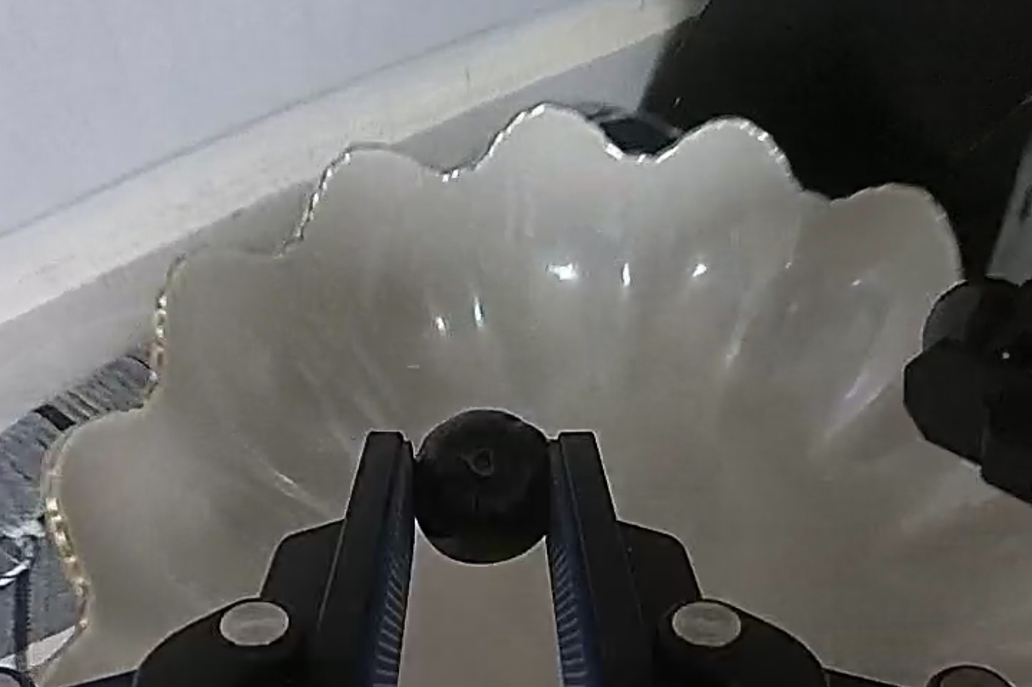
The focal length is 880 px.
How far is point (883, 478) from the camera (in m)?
0.241
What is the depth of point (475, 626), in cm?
22.0
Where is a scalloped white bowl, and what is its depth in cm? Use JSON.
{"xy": [633, 250], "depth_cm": 27.6}
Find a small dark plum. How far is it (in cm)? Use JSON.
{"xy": [485, 504], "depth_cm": 11.5}
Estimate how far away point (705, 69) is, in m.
0.329
